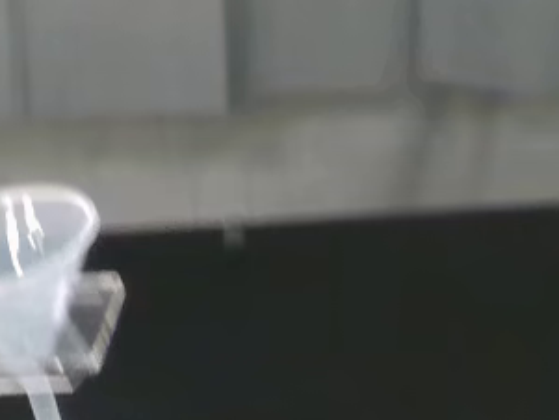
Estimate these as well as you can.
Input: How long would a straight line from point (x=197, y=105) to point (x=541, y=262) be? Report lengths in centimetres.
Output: 54.0 cm
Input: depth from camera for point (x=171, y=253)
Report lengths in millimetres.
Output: 988 mm
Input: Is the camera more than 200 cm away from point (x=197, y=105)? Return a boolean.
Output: false
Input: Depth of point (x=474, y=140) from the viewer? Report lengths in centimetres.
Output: 144.9 cm
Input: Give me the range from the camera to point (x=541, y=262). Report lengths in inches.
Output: 36.7 in
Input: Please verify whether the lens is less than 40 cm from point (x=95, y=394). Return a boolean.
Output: false
